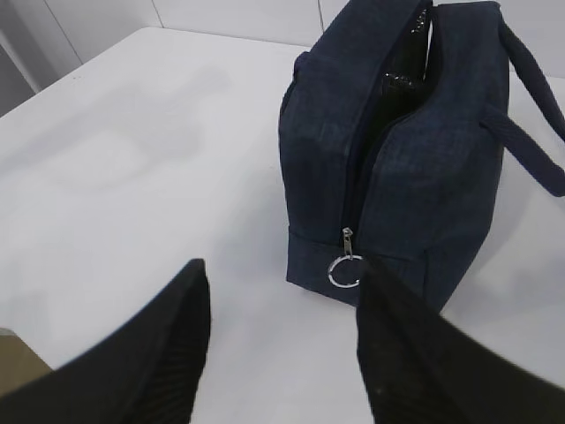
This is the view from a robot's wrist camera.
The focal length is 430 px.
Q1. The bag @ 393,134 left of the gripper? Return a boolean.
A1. False

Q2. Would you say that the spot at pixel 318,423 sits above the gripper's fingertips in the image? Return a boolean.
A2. False.

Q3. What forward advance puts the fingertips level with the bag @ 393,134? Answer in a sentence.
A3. The along-axis distance from the fingertips to the bag @ 393,134 works out to 13.6 cm.

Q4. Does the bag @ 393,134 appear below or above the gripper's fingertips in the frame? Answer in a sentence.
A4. In the frame, the bag @ 393,134 is above the gripper's fingertips.

